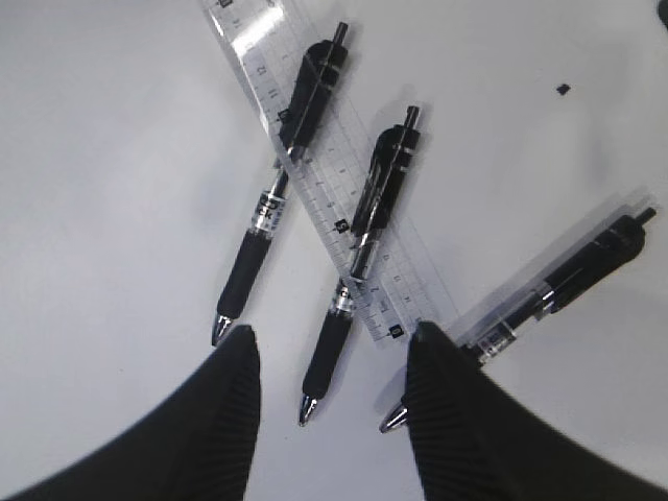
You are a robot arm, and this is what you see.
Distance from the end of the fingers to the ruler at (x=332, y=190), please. From the fingertips, the distance to the ruler at (x=332, y=190) comes to 101 mm.
